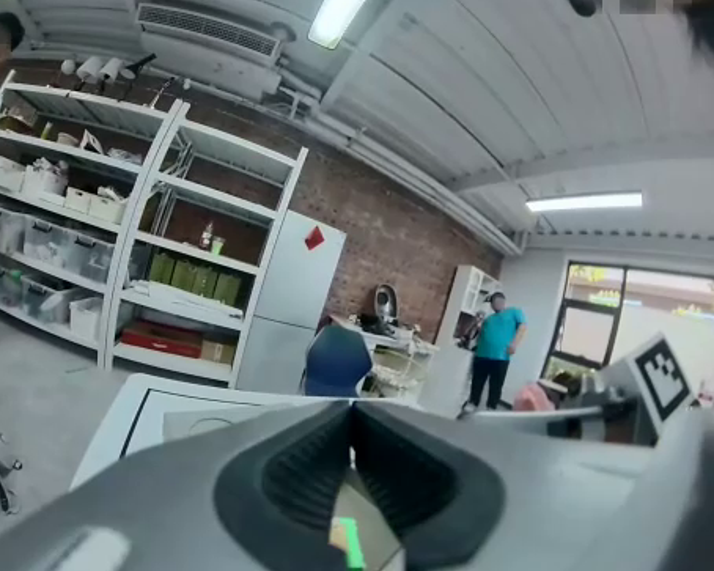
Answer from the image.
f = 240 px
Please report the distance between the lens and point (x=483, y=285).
approximately 3.52 m
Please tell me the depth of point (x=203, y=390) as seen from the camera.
approximately 0.45 m
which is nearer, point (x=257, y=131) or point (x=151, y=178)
point (x=151, y=178)
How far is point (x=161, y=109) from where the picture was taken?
approximately 1.61 m
